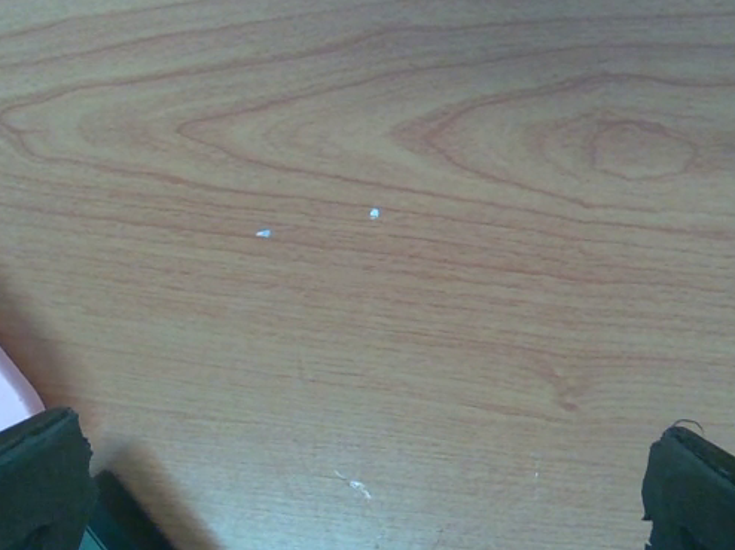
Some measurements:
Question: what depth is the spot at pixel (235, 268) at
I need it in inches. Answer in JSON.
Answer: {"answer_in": 7.3}

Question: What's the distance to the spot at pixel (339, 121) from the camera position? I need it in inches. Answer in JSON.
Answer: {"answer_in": 7.0}

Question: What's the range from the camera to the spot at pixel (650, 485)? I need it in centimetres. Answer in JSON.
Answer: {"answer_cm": 9.4}

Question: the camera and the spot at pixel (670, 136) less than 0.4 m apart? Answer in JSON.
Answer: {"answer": true}

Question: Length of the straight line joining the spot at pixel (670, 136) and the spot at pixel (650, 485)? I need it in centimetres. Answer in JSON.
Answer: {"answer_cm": 10.9}

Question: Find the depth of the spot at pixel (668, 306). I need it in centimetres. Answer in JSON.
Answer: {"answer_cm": 16.6}

